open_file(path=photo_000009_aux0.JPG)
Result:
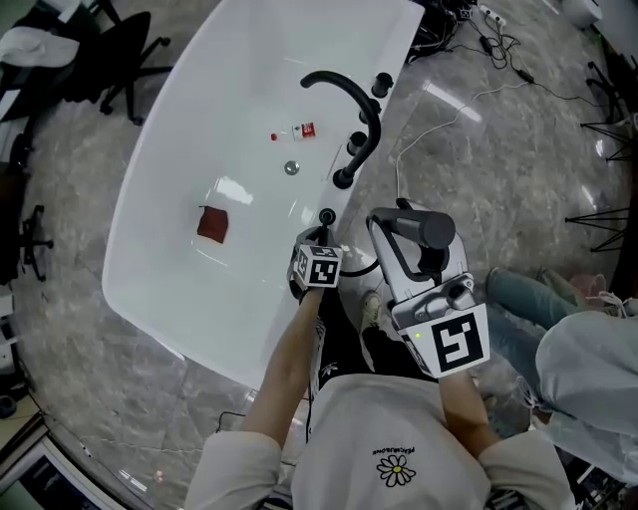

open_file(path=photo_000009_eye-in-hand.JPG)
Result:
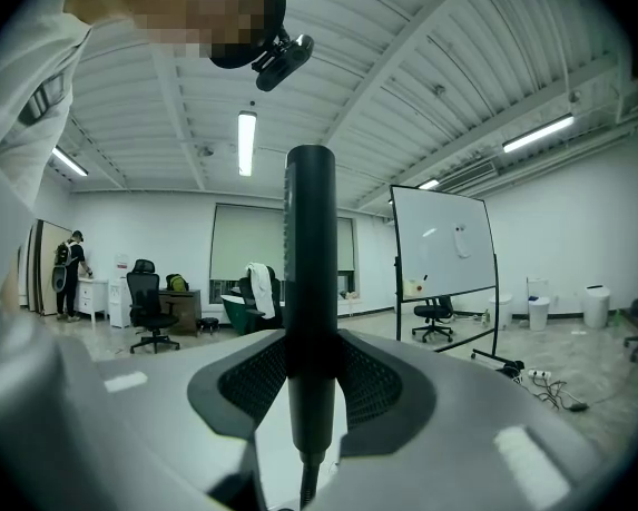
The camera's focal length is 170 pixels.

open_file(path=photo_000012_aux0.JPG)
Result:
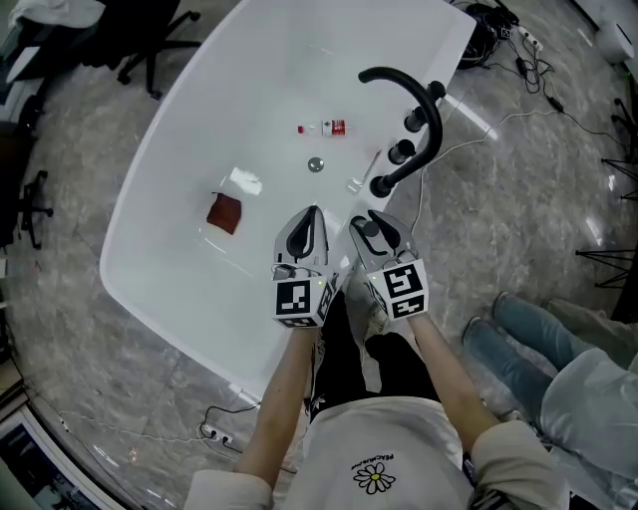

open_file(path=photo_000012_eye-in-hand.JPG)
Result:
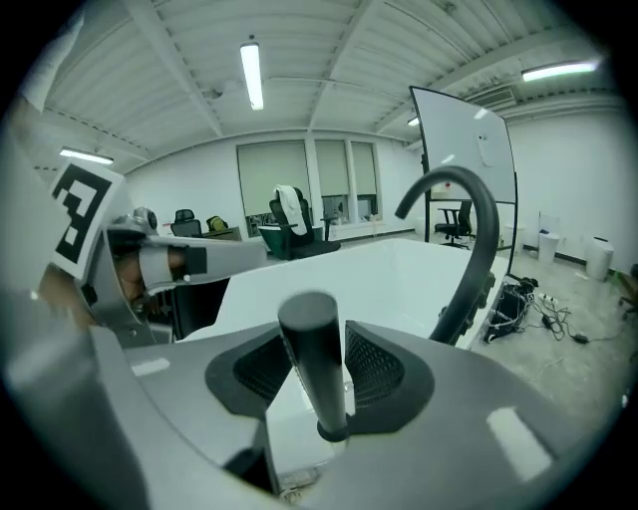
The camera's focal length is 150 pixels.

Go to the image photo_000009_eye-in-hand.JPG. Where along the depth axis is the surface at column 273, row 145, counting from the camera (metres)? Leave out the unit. 2.12
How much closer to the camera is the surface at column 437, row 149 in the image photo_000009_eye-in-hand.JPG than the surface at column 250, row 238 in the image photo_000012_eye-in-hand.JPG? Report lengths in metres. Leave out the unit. 1.22
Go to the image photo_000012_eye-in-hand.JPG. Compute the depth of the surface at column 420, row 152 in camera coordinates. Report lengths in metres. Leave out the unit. 3.46
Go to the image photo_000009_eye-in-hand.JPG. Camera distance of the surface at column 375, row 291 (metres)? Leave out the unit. 4.24
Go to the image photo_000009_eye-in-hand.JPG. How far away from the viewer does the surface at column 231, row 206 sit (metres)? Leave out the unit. 3.30
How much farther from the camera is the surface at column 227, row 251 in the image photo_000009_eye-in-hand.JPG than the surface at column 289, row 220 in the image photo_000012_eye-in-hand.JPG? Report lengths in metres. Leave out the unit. 1.54
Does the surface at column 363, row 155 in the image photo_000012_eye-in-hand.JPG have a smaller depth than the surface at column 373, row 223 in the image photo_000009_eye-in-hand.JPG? yes
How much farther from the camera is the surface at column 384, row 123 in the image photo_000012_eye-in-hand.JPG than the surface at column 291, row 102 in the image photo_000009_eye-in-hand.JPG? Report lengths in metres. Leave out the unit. 1.22
